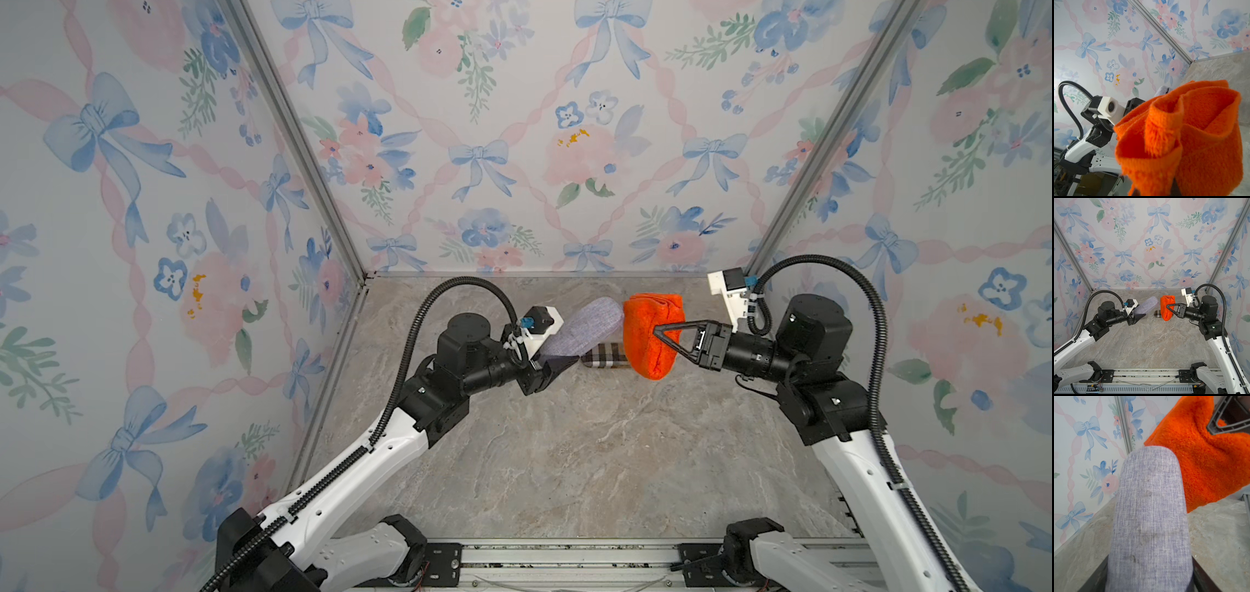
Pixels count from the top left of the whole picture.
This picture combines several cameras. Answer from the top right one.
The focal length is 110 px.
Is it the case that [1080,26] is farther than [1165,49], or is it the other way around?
[1165,49]

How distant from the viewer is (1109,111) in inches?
8.95

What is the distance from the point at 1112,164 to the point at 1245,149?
0.54 meters

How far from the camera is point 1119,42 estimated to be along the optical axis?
2.409ft

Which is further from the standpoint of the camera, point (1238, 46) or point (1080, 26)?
point (1080, 26)

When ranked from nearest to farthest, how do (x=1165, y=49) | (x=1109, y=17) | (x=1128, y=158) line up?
(x=1128, y=158) < (x=1109, y=17) < (x=1165, y=49)

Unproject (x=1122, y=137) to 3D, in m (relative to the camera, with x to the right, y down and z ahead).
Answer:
(-0.020, 0.025, 0.074)

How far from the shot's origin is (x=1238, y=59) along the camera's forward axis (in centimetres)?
53.3

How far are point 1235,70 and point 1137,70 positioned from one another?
1.943ft

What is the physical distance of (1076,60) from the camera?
2.166 ft

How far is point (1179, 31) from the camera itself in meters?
0.73

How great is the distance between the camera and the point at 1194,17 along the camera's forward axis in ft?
1.89

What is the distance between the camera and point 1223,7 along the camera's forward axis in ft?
1.50

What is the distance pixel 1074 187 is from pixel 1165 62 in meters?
0.97

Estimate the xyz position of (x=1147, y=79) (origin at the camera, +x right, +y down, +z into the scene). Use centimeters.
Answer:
(-3.4, -13.5, 83.6)

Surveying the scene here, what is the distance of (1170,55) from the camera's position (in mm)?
883

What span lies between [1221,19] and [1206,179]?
0.65 meters
